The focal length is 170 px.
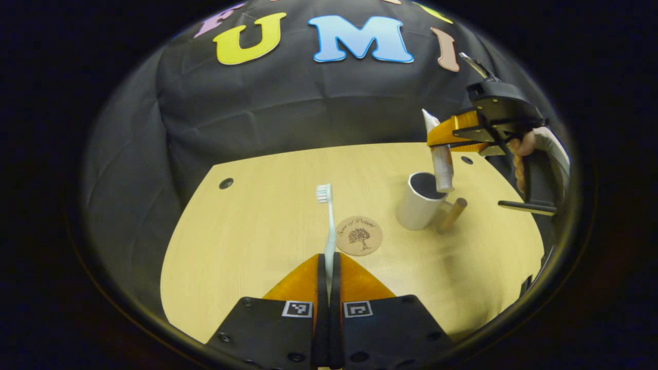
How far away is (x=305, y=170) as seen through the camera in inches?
19.90

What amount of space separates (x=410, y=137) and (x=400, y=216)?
58.3cm

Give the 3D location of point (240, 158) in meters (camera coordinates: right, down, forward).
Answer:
(-0.415, -0.165, 0.682)

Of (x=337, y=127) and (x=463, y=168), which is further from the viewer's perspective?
(x=337, y=127)

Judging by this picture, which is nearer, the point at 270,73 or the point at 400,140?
the point at 270,73

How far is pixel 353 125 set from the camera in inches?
25.58

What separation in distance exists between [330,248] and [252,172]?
1.548ft

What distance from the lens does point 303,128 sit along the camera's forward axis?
0.639 metres

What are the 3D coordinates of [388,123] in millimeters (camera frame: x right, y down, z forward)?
(268, -334, 653)

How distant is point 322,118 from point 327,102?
83mm

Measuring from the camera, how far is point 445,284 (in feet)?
0.638

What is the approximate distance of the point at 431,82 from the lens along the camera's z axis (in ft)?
1.586

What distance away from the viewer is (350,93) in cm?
55.7

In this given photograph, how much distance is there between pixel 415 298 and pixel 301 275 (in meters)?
0.081

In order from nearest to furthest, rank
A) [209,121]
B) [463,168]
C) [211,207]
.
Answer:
1. [211,207]
2. [463,168]
3. [209,121]

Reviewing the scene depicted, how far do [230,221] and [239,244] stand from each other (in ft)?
0.294

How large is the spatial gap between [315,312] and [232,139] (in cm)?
77.1

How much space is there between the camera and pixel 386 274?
239mm

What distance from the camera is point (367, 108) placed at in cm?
60.4

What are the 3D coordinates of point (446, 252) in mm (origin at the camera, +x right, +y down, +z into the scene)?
(239, 147, 247)

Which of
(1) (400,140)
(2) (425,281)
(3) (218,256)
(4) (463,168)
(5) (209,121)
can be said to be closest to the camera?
(2) (425,281)

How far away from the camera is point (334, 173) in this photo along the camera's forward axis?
0.484 metres

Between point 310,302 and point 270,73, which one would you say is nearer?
point 310,302
